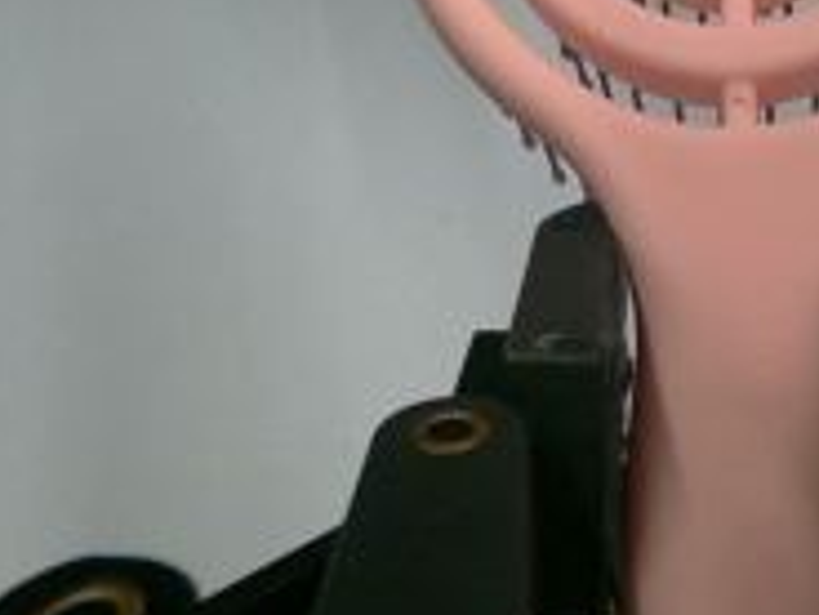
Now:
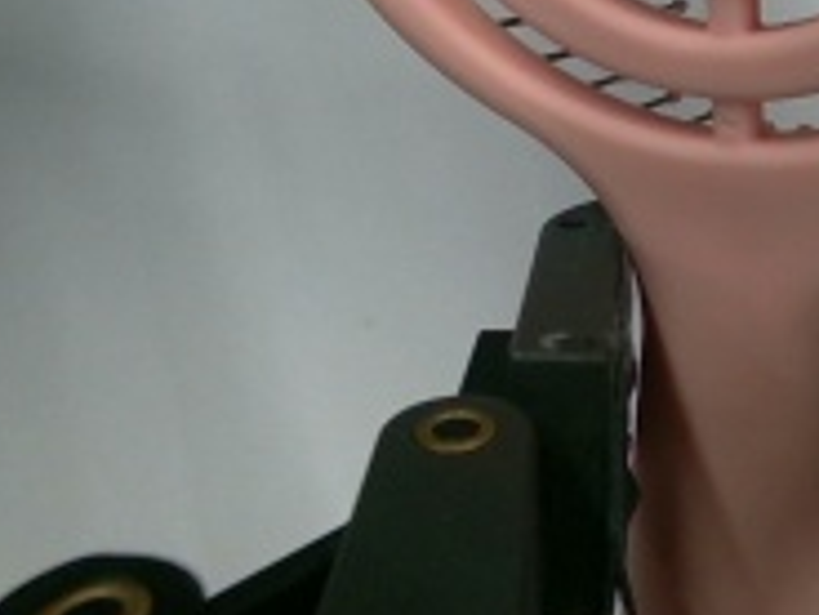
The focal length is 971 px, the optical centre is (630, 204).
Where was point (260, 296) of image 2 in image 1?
[362, 191]
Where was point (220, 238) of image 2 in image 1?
[332, 143]
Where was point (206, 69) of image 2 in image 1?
[328, 6]
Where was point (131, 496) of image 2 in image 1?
[254, 335]
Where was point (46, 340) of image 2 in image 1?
[193, 210]
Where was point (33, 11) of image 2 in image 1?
out of view
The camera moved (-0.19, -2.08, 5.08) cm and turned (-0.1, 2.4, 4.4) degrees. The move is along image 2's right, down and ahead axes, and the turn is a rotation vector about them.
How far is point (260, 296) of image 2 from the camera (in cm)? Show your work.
In image 1: (362, 191)
Lens distortion: small
Corrected for the turn = (362, 191) rotated by (0.1, -2.4, -4.4) degrees = (317, 212)
Shift in y = 212 - 296 = -84 px
Pixels from centre = 212 - 204 = 8 px
Depth = (focal length × move down - pixels from centre × move ahead) / shift = (971 × (-2.08) - 8 × 5.08) / (-84) = (-2019.68 - 40.64) / (-84) = -2060.32 / (-84) = 24.5 cm
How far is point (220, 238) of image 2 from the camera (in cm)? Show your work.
In image 1: (332, 143)
Lens distortion: small
Corrected for the turn = (332, 143) rotated by (0.1, -2.4, -4.4) degrees = (283, 165)
Shift in y = 165 - 238 = -73 px
Pixels from centre = 165 - 204 = -39 px
Depth = (focal length × move down - pixels from centre × move ahead) / shift = (971 × (-2.08) - (-39) × 5.08) / (-73) = (-2019.68 - (-198.12)) / (-73) = -1821.56 / (-73) = 25.0 cm
